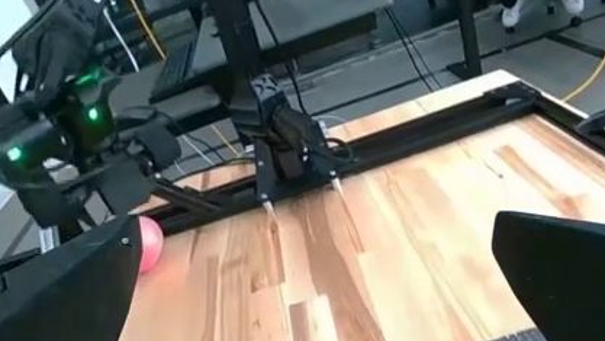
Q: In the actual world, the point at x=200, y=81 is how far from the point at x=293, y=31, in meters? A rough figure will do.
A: 0.25 meters
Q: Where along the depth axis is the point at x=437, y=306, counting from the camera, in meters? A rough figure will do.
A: Depth: 0.46 meters.
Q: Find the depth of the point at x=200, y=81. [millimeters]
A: I'd estimate 1092 millimeters.
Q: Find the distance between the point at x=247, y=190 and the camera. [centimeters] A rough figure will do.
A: Its depth is about 73 centimeters.
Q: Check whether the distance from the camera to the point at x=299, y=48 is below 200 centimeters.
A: yes
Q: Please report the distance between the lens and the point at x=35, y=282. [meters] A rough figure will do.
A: It's roughly 0.07 meters from the lens.
